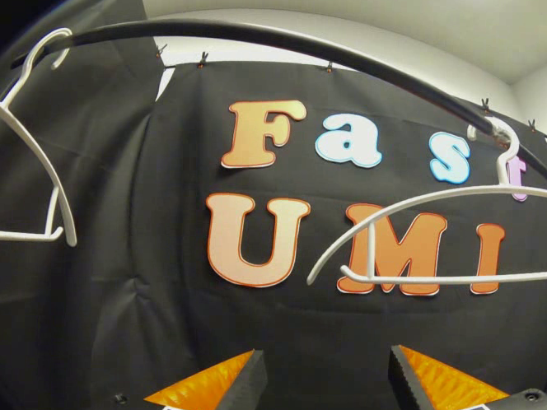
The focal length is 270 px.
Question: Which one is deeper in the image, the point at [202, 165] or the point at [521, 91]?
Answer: the point at [521, 91]

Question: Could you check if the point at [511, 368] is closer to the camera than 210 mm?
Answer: no

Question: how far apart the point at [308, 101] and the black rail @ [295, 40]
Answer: approx. 853 mm

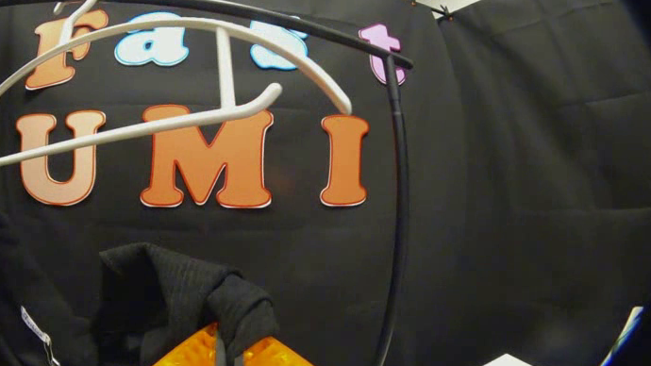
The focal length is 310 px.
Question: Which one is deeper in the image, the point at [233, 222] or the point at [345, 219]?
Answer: the point at [345, 219]

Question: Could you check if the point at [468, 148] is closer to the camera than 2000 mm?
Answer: yes

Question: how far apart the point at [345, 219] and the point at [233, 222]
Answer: approx. 363 mm

